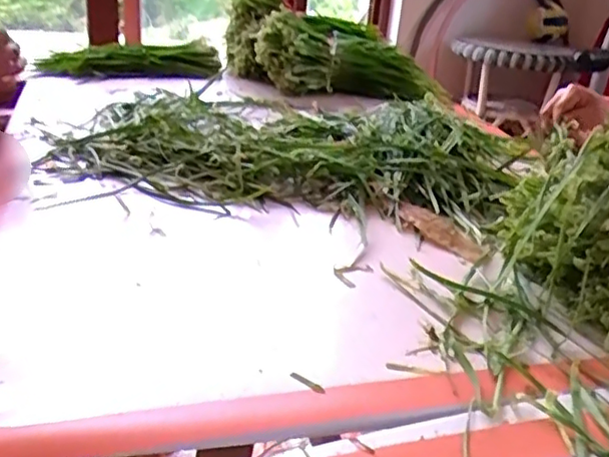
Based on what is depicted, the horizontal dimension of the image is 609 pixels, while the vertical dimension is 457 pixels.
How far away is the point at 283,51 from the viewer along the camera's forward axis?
1144 millimetres

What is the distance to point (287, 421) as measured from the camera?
423 mm

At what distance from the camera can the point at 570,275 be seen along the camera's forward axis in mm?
590

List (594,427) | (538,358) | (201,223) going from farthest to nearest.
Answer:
(201,223) > (538,358) > (594,427)

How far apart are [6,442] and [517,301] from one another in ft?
1.40

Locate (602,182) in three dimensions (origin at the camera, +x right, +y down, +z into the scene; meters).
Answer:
(0.266, -0.041, 0.569)

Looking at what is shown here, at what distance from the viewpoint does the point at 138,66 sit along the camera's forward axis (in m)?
1.27

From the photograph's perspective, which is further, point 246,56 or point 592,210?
point 246,56

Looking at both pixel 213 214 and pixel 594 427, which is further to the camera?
pixel 213 214

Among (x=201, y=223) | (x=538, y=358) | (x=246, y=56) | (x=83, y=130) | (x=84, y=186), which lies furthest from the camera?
(x=246, y=56)

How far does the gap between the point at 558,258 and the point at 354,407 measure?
0.25 meters

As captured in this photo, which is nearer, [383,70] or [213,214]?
[213,214]

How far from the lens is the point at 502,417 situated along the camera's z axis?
0.44 m

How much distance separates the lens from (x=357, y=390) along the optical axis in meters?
0.46

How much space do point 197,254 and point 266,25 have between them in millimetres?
690

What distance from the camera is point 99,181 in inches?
30.07

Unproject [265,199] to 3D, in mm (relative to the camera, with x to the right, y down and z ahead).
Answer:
(-45, -33, 739)

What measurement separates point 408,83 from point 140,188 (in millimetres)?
730

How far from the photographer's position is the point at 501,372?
1.565ft

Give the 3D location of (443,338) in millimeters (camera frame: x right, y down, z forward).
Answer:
(111, 88, 510)

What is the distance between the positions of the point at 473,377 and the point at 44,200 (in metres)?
0.51

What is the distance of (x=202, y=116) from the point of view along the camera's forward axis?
99.0cm

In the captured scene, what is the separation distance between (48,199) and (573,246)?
0.56 metres
